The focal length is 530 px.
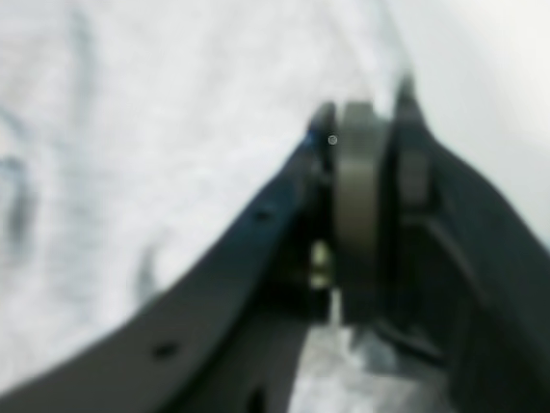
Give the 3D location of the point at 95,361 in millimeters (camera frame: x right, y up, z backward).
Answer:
(-19, -17, -64)

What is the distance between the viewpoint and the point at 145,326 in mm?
69

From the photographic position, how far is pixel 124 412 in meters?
0.056

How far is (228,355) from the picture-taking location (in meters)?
0.066

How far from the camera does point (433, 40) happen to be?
141 millimetres

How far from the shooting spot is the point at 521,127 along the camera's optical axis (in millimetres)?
129

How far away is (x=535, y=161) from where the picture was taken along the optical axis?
0.127m

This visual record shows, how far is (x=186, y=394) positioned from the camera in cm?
5.8

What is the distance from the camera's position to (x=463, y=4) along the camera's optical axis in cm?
13.9

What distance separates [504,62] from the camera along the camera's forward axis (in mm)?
132

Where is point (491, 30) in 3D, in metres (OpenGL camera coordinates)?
(0.060, 0.048, -0.135)
